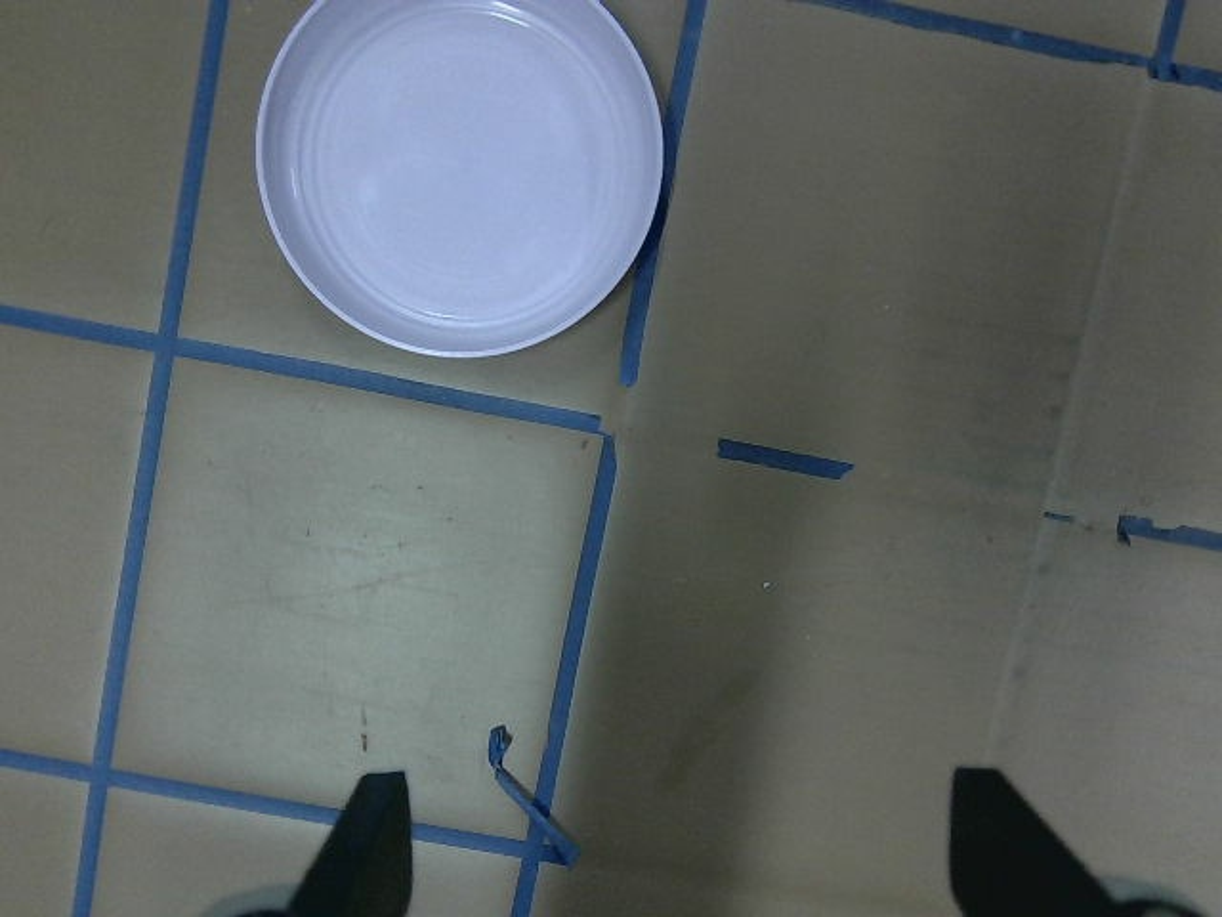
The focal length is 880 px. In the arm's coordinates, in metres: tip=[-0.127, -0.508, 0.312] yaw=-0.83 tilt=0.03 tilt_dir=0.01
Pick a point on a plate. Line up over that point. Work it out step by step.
Plate: pixel (461, 151)
Spot straight below the gripper: (627, 519)
Gap right in the picture ≈ -0.084 m
Gap up in the picture ≈ 0.192 m
Picture right, in the arm's axes = (cos(yaw), sin(yaw)) = (cos(-0.83), sin(-0.83)) = (0.675, -0.738)
Picture up, in the arm's axes = (-sin(yaw), cos(yaw)) = (0.738, 0.675)
Move = gap right * picture right + gap up * picture up = -0.084 * (0.675, -0.738) + 0.192 * (0.738, 0.675) = (0.085, 0.192) m
Target = tip + move = (-0.127, -0.508) + (0.085, 0.192) = (-0.042, -0.316) m
Length of the move = sqrt(0.085^2 + 0.192^2) = 0.210 m
Lined up before moving (within 0.02 m)? 0.210 >= 0.02, so no
